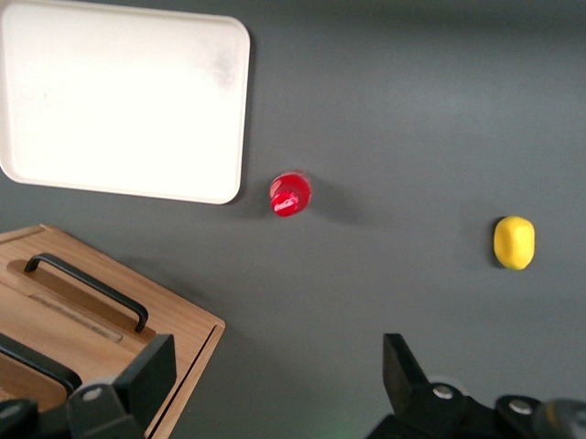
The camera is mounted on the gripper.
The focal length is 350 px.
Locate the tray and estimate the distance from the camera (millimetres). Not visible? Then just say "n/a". (120, 101), 532 millimeters
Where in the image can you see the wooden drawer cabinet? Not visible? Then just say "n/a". (82, 320)
